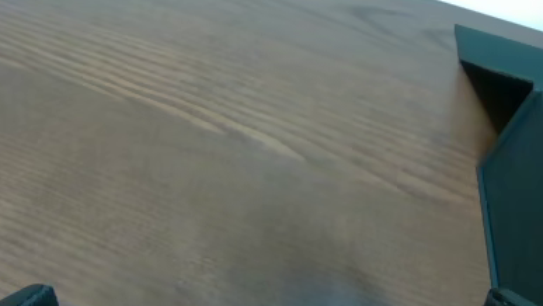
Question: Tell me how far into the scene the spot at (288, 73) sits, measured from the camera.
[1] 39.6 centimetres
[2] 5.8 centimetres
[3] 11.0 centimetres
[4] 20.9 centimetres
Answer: [1]

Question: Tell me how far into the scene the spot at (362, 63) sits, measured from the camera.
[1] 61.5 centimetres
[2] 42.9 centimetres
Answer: [2]

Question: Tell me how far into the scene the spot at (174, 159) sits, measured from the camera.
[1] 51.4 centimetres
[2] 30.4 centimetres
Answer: [2]

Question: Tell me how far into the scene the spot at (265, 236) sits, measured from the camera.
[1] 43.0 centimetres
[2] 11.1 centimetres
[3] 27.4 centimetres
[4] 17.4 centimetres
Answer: [3]

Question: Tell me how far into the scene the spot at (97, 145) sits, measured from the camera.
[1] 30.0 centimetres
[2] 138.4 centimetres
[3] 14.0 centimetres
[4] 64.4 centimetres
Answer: [1]

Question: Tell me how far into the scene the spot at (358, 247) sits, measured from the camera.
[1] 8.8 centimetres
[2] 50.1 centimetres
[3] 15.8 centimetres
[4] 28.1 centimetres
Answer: [4]

